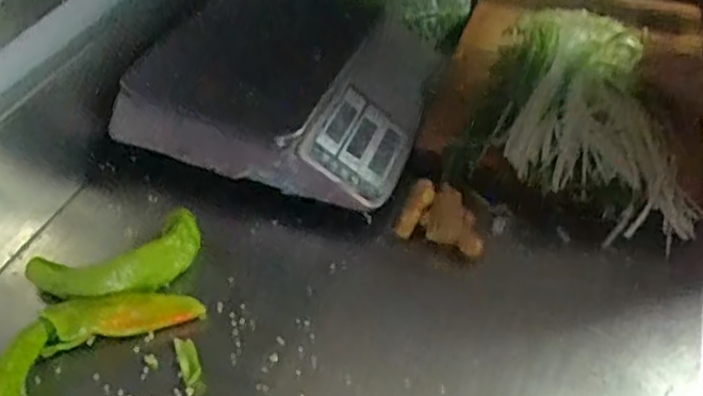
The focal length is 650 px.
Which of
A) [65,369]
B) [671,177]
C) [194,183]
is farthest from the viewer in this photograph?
[194,183]

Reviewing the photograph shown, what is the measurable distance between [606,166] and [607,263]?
0.372 ft

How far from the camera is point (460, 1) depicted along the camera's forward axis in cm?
102.7

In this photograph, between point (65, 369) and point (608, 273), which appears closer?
point (65, 369)

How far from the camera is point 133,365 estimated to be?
64.1 centimetres

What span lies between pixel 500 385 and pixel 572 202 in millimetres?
230

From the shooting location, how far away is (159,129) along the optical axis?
2.510ft

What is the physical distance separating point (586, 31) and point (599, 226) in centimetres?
31.0

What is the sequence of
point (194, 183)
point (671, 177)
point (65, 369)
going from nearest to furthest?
point (65, 369)
point (671, 177)
point (194, 183)

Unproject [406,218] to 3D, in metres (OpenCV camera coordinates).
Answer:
(0.061, 0.023, 0.727)

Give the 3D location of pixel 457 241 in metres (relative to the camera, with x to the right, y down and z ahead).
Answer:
(0.118, 0.048, 0.723)

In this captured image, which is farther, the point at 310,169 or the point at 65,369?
the point at 310,169

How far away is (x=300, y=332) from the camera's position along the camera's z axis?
0.669 meters

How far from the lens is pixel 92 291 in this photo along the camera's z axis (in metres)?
0.676

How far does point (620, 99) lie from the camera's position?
0.795 m

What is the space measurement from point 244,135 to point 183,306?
0.679 feet

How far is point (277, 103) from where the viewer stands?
2.379 feet

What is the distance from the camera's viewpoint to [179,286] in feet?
2.256

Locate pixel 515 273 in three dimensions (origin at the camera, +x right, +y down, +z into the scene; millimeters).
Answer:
(189, 87, 752)

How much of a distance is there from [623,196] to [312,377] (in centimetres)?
38.8

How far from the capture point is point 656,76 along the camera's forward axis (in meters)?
0.801

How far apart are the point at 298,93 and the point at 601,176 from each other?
344mm

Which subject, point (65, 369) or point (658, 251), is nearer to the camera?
point (65, 369)
